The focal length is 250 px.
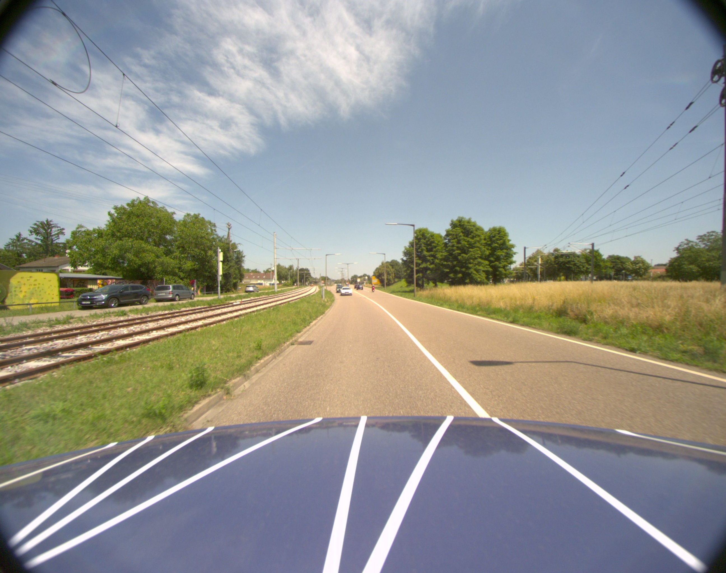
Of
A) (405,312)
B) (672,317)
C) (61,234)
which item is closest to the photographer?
(672,317)

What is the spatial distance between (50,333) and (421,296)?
29.3 m

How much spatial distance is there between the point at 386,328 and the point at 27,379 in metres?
9.10

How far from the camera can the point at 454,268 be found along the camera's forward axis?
118ft

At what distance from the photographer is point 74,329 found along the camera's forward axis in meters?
9.84

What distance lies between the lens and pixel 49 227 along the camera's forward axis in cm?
7866

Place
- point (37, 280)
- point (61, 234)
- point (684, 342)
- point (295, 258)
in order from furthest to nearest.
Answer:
1. point (61, 234)
2. point (295, 258)
3. point (37, 280)
4. point (684, 342)

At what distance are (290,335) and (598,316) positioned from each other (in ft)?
32.0

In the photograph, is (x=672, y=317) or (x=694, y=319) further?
(x=672, y=317)

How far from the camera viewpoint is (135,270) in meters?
37.1

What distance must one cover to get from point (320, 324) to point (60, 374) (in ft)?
25.8

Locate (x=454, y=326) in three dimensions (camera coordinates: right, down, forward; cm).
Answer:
(365, 152, 1037)

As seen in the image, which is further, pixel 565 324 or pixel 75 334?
pixel 75 334

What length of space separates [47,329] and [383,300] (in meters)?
24.1

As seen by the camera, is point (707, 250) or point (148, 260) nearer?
point (148, 260)

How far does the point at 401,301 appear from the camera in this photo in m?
27.1

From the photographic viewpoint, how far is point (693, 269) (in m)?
51.1

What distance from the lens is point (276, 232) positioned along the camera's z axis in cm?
4239

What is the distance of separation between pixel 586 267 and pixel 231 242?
8652 centimetres

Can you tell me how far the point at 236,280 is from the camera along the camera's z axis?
43.3 m

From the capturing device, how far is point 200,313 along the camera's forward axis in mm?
14219

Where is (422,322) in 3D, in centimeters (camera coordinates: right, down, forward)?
(265, 153, 1167)

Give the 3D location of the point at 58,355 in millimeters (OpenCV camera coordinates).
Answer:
(-7118, 1550, 5942)
